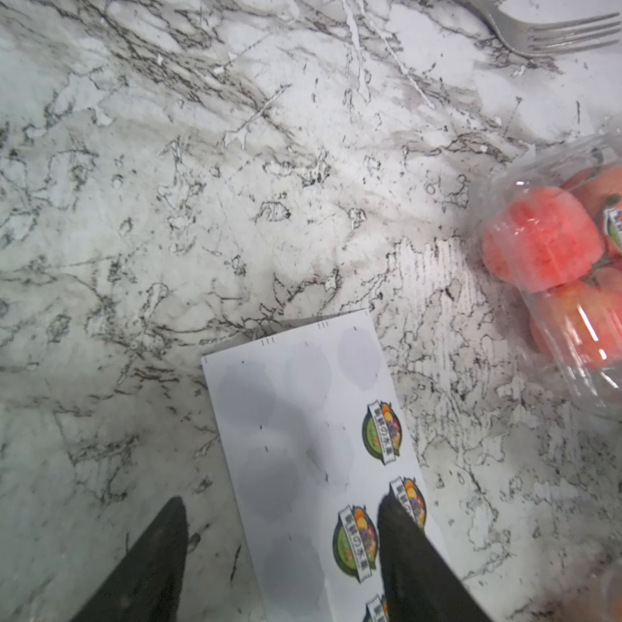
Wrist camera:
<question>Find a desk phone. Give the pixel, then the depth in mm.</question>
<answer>The camera can't see the desk phone from here.</answer>
<question>Measured only along the gripper's pointing direction, how far away from the fingertips is the sticker sheet at (305, 388)? (in mm) Tell me briefly.</question>
<answer>44 mm.</answer>
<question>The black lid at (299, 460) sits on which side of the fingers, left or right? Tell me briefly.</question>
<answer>I can't see the black lid here.</answer>
